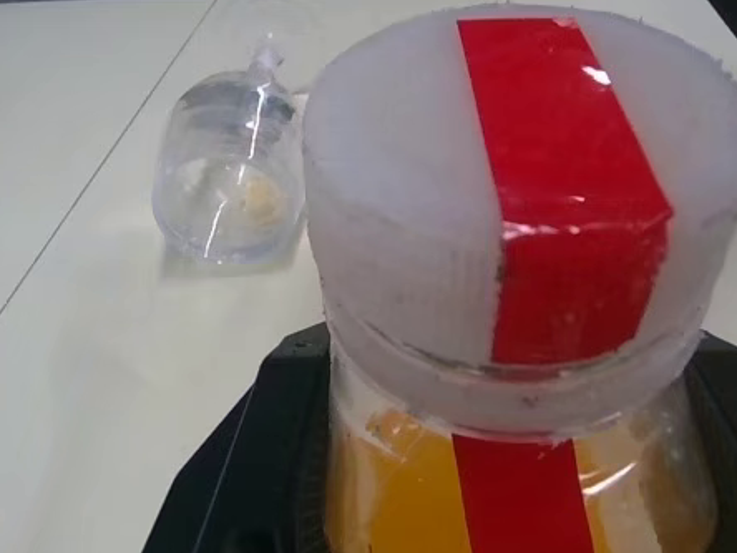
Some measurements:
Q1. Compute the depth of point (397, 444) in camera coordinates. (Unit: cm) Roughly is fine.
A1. 6

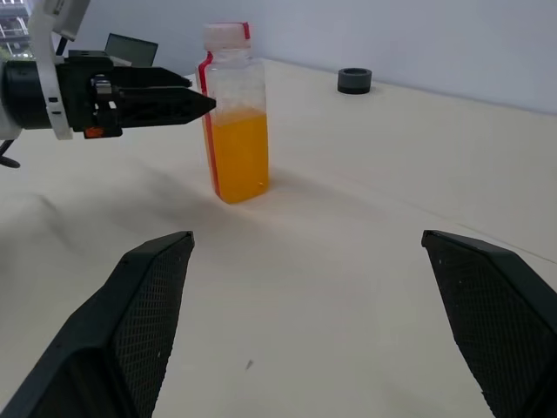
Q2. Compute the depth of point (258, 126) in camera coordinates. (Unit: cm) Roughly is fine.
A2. 32

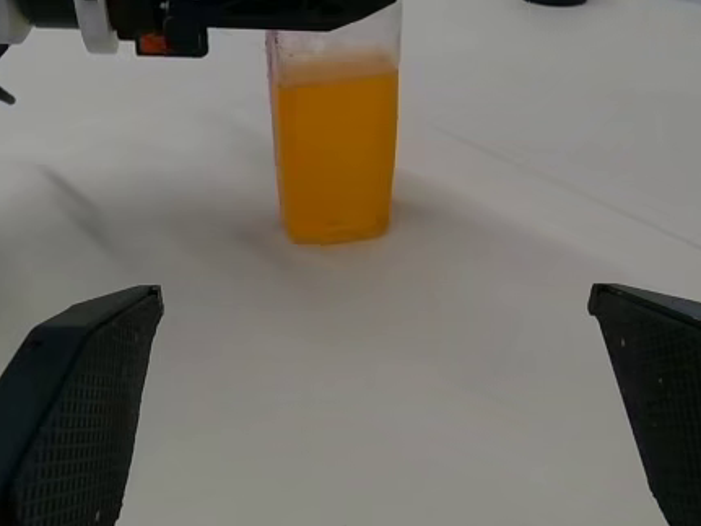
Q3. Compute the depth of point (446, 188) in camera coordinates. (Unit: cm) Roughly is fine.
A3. 35

